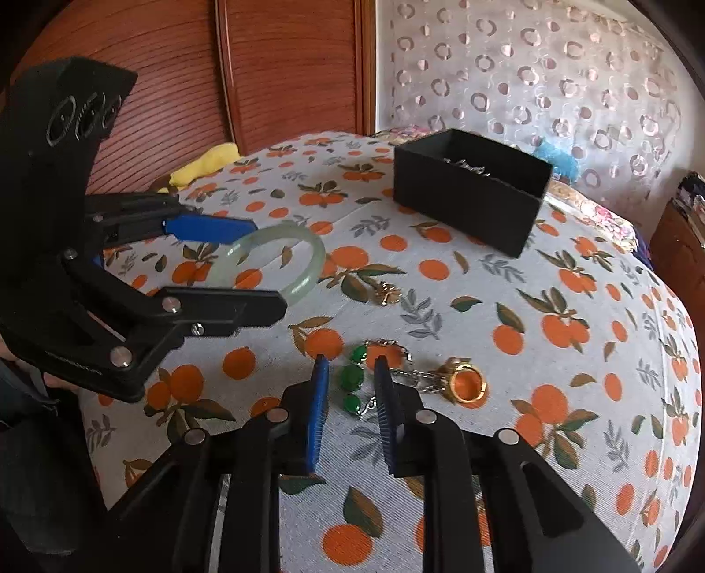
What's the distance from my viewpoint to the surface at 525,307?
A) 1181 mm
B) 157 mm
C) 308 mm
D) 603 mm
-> B
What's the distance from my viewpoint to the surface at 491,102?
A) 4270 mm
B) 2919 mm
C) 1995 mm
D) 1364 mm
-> D
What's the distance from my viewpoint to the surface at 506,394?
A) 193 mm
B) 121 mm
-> B
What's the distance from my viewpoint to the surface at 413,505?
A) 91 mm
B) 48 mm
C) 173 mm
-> A
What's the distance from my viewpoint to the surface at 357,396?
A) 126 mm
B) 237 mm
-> A
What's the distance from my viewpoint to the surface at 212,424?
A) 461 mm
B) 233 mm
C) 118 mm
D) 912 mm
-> C
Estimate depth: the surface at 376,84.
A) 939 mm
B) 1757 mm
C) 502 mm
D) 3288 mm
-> B
